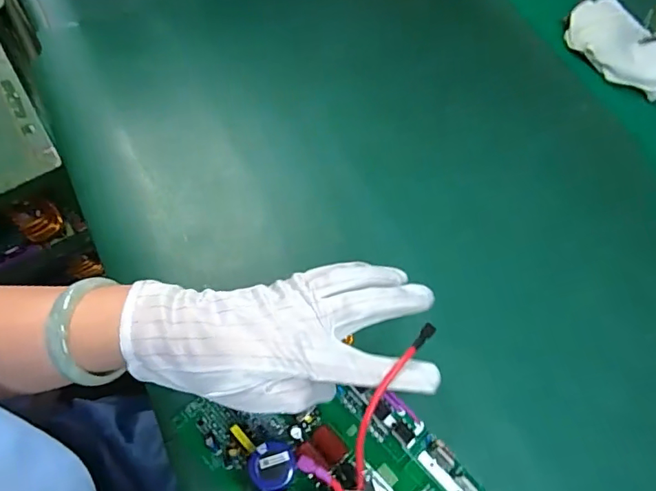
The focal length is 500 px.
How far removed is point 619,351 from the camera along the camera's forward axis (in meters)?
0.425

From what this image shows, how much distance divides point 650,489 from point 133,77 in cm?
60.1

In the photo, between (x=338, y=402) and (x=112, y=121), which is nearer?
(x=338, y=402)

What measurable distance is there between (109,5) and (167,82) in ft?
0.397

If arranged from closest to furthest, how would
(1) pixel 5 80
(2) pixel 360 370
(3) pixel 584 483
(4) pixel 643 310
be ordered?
(2) pixel 360 370, (3) pixel 584 483, (4) pixel 643 310, (1) pixel 5 80

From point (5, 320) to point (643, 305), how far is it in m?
0.508

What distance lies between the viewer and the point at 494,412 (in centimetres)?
42.4

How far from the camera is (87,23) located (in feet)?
1.783

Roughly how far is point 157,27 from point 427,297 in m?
0.428

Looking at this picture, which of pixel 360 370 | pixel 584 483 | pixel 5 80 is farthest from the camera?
pixel 5 80

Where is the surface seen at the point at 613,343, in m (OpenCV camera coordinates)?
(0.252, 0.087, 0.428)

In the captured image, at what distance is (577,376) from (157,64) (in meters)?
0.509

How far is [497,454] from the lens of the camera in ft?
1.338

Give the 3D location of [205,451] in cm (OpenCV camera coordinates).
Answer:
(-9.0, 15.3, 36.9)

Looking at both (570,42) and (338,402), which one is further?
(570,42)

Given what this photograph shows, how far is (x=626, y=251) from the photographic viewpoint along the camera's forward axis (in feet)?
1.539

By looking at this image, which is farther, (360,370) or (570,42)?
(570,42)

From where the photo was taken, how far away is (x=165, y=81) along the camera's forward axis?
1.745 ft

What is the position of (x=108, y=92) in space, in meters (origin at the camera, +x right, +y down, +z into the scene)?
(-0.223, -0.155, 0.524)

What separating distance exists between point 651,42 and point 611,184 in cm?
18.0

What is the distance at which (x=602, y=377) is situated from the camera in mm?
416

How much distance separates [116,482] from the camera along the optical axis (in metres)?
0.414

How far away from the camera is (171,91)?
20.85 inches
